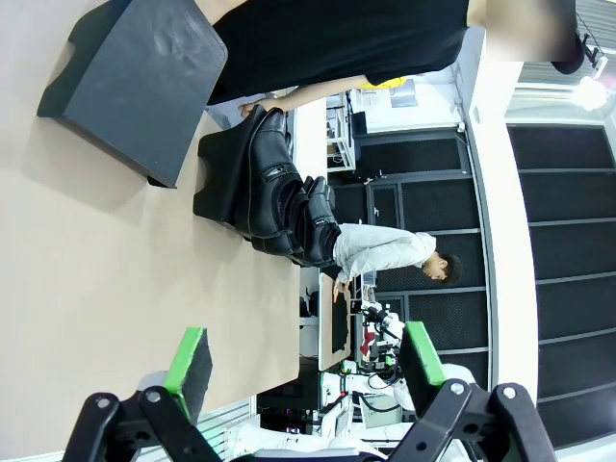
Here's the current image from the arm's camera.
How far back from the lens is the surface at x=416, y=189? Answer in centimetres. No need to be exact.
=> Estimated at 536cm.
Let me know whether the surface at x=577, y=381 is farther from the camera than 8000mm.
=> no
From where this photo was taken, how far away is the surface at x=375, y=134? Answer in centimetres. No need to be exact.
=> The surface at x=375, y=134 sits about 577cm away.
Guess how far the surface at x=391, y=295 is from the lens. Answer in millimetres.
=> 5167mm from the camera.
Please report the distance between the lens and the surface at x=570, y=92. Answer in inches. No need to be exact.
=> Roughly 140in from the viewpoint.
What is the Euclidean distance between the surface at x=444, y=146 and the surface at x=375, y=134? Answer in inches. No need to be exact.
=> Roughly 47in in a straight line.
